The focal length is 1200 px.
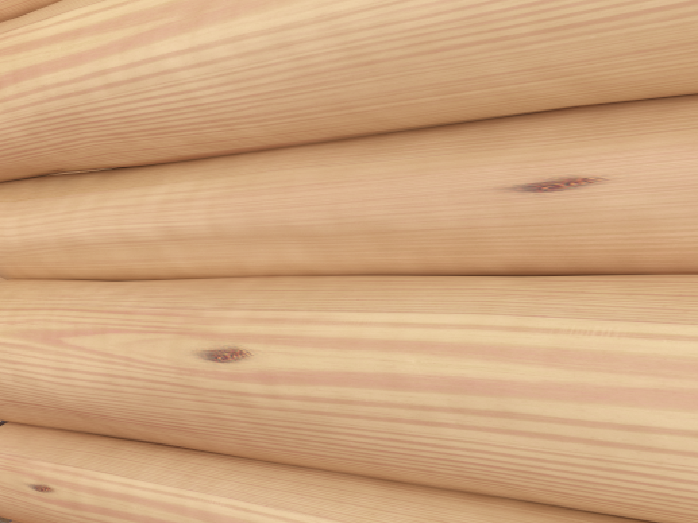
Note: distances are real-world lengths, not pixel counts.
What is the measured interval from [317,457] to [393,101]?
810mm

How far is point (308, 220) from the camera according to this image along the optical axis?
2743 millimetres

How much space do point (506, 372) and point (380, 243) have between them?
541mm

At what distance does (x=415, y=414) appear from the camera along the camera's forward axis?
237 centimetres

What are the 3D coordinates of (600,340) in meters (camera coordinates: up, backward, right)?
(-0.14, -2.10, 0.44)

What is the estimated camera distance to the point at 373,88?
2.50 meters

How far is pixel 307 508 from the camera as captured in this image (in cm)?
267

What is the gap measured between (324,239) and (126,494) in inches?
36.8

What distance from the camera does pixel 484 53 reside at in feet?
7.43

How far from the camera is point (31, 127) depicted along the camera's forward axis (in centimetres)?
342

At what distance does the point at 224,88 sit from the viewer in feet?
9.14

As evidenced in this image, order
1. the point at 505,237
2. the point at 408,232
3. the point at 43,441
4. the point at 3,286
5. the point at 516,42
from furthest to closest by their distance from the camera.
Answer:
1. the point at 3,286
2. the point at 43,441
3. the point at 408,232
4. the point at 505,237
5. the point at 516,42

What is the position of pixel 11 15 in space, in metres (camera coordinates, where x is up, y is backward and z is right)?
(0.79, -3.81, -1.09)

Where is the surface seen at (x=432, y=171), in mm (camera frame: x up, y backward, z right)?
(186, -2489, 173)

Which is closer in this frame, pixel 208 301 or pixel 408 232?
pixel 408 232

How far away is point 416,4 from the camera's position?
2313 mm

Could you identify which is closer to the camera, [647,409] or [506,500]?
[647,409]

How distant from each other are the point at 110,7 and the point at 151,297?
2.54 ft

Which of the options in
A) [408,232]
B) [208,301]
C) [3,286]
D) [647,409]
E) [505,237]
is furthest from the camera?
[3,286]

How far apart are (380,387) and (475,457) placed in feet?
0.82

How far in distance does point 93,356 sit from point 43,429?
23.1 inches

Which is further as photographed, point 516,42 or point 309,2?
point 309,2

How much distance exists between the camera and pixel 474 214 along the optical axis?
2.40 meters
